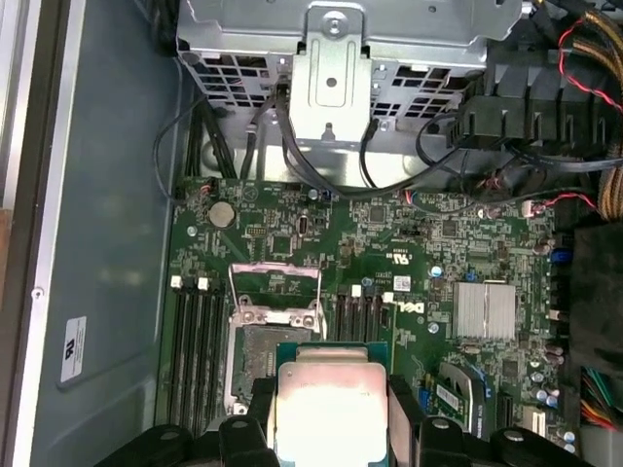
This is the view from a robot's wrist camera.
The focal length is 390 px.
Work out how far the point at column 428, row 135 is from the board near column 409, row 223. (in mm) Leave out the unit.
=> 81
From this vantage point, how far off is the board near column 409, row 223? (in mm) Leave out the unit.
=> 308
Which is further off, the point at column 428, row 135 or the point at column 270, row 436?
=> point at column 428, row 135
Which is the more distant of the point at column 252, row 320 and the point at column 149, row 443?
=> point at column 252, row 320
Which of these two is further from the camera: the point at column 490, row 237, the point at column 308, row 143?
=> point at column 490, row 237
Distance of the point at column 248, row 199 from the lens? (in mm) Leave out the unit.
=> 310
